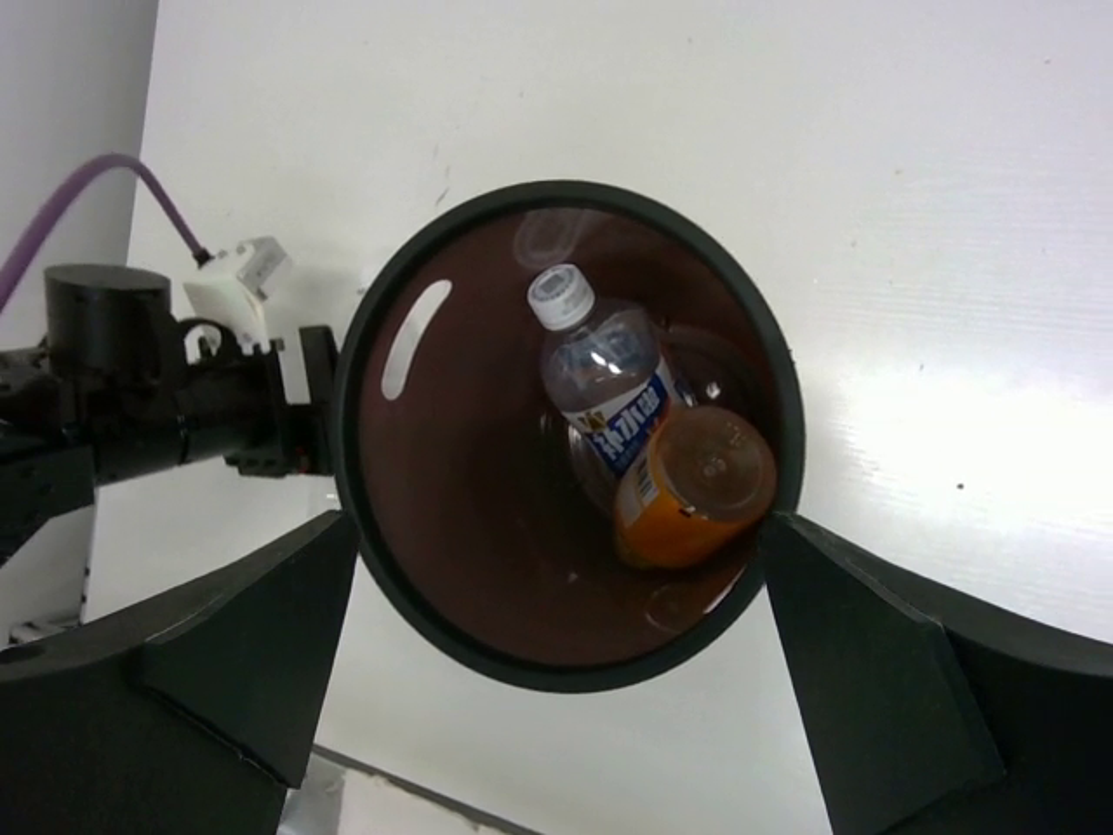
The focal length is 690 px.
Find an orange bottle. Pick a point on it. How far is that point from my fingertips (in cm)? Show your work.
Where the fingertips would meet: pixel (556, 525), depth ≈ 14.9 cm
Orange bottle: pixel (701, 486), depth ≈ 31.2 cm
Forward = object depth − fingertip depth = 31.2 − 14.9 = 16.3 cm
Right of the fingertips ≈ 6.3 cm
Down from the fingertips ≈ 0.6 cm
Total distance = √(forward² + right² + down²) = √(16.3² + 6.3² + 0.6²) = 17.5 cm
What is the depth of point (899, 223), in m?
0.443
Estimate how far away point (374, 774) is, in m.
0.575
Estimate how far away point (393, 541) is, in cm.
29.9
